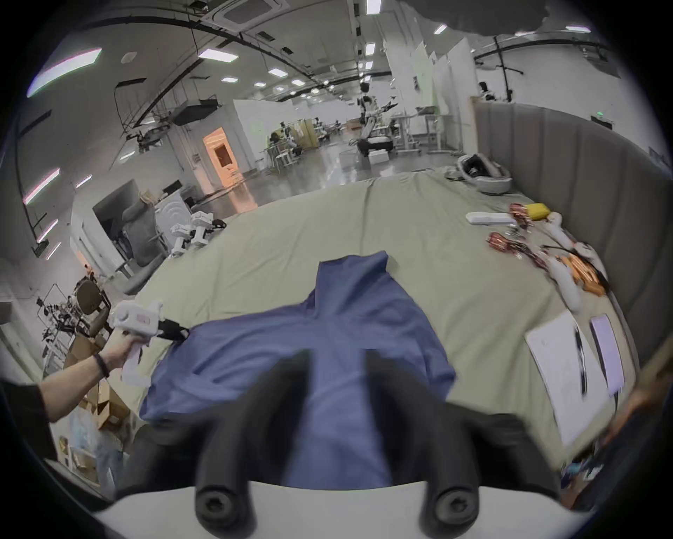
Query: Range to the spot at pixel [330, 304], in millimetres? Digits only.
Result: 390
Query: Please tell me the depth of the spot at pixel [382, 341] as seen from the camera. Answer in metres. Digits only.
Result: 0.303
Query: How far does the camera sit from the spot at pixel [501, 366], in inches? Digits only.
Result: 8.3
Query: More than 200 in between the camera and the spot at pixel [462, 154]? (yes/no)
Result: No
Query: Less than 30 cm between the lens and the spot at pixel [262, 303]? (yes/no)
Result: No
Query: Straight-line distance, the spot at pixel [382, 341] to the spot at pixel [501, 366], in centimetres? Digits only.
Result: 20.0
